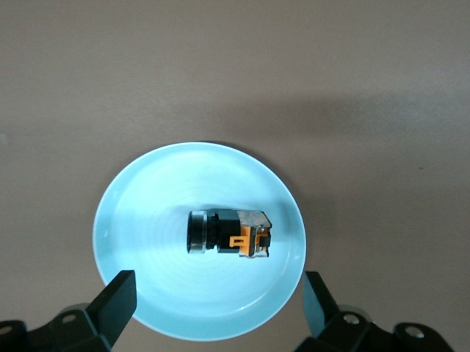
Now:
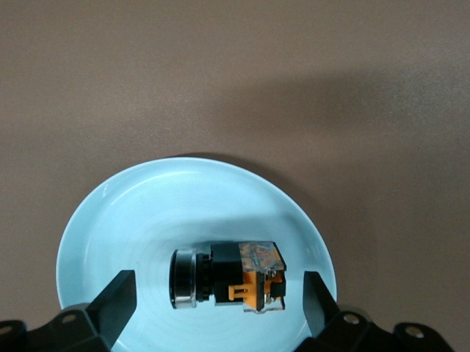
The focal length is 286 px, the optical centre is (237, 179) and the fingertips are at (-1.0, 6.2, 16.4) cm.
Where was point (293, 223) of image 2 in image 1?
[278, 197]
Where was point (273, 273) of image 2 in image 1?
[262, 229]
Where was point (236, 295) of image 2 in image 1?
[235, 243]
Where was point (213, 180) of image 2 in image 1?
[221, 161]
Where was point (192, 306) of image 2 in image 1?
[201, 253]
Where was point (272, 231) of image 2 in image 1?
[262, 203]
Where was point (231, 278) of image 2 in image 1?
[232, 231]
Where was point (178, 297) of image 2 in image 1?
[193, 244]
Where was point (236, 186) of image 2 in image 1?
[238, 167]
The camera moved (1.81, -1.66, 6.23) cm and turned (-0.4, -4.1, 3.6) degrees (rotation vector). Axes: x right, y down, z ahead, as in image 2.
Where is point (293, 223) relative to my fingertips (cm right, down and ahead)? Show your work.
Same point in image 1: (278, 197)
Lens distortion: small
Corrected for the turn = (278, 197) rotated by (0.4, 4.1, -3.6) degrees = (300, 192)
Shift in y = 192 - 223 = -31 px
Pixels from centre = 192 - 179 = 13 px
Depth = (focal length * move down - pixels from centre * move ahead) / shift = (286 * (-1.66) - 13 * 6.23) / (-31) = (-474.76 - 80.99) / (-31) = -555.75 / (-31) = 17.9 cm
Right of the camera = (x - centre x) * depth / focal length = (293 - 237) * 17.9 / 286 = 3.5 cm
Down from the camera = (y - centre y) * depth / focal length = (223 - 179) * 17.9 / 286 = 2.8 cm
From the fingertips = (right, down, depth) - fingertips = (3.5, 2.8, 17.9) - (-1.0, 6.2, 16.4) = (4.5, -3.4, 1.5) cm
Between the fingers? no
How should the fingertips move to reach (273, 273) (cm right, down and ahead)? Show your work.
Same point in image 1: (262, 229)
Lens distortion: small
Corrected for the turn = (262, 229) rotated by (0.4, 4.1, -3.6) degrees = (286, 225)
Shift in y = 225 - 273 = -48 px
Pixels from centre = 225 - 179 = 46 px
Depth = (focal length * move down - pixels from centre * move ahead) / shift = (286 * (-1.66) - 46 * 6.23) / (-48) = (-474.76 - 286.58) / (-48) = -761.34 / (-48) = 15.9 cm
Right of the camera = (x - centre x) * depth / focal length = (273 - 237) * 15.9 / 286 = 2.0 cm
Down from the camera = (y - centre y) * depth / focal length = (273 - 179) * 15.9 / 286 = 5.2 cm
From the fingertips = (right, down, depth) - fingertips = (2.0, 5.2, 15.9) - (-1.0, 6.2, 16.4) = (3.0, -1.0, -0.5) cm
Between the fingers? maybe
